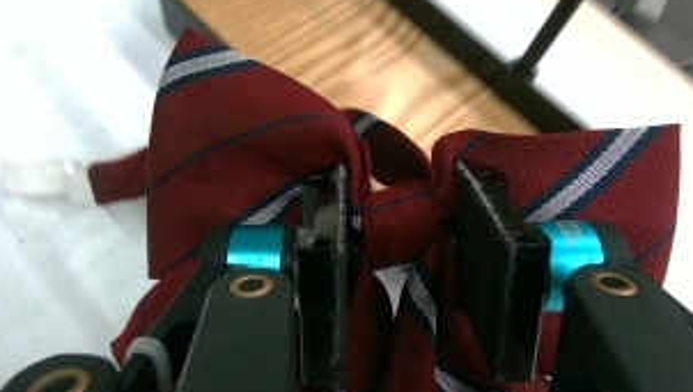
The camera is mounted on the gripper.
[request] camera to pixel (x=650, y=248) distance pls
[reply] 8.3 centimeters
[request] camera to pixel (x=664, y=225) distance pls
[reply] 8.2 centimeters
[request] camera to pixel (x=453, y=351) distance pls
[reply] 8.4 centimeters
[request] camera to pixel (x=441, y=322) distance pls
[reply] 8.6 centimeters
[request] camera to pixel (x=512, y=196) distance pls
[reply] 8.6 centimeters
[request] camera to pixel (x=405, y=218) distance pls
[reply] 9.1 centimeters
